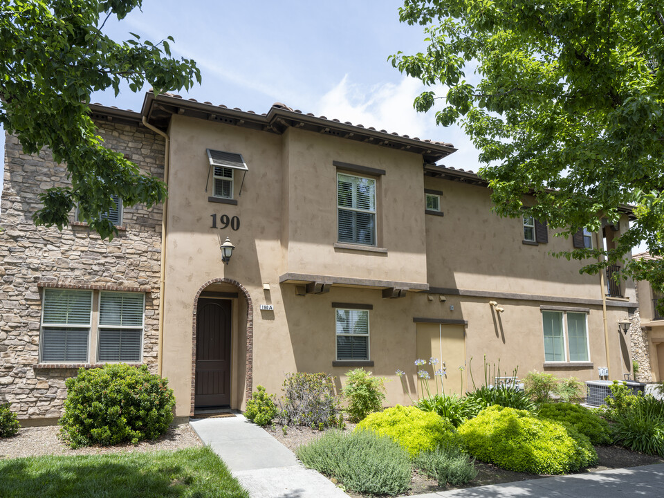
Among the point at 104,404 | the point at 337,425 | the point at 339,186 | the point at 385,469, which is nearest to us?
the point at 385,469

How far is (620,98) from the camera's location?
770 cm

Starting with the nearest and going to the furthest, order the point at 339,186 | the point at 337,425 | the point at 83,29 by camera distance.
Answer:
the point at 83,29, the point at 337,425, the point at 339,186

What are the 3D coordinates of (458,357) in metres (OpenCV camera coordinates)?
(3.54, 3.06, 14.52)

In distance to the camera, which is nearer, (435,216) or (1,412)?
(1,412)

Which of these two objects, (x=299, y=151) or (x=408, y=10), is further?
(x=299, y=151)

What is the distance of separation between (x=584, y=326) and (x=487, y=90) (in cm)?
1111

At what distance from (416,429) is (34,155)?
369 inches

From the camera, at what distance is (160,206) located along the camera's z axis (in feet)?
38.9

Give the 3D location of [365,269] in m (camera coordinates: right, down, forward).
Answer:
(0.81, 0.50, 12.54)

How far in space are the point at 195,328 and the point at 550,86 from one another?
8.28m

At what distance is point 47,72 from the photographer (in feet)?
14.9

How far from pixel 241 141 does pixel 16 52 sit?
7.71 meters

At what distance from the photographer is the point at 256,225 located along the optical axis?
12.0m

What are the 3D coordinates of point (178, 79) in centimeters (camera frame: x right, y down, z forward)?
(-153, -168, 510)

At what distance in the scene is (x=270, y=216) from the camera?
12263mm

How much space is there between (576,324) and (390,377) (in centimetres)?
802

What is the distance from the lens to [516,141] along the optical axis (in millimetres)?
12161

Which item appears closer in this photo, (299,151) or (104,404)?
(104,404)

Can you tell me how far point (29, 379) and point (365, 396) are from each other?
683cm

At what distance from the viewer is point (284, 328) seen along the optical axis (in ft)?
39.0

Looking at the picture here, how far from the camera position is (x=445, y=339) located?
47.0 feet

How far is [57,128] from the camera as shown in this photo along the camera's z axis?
4.97 meters
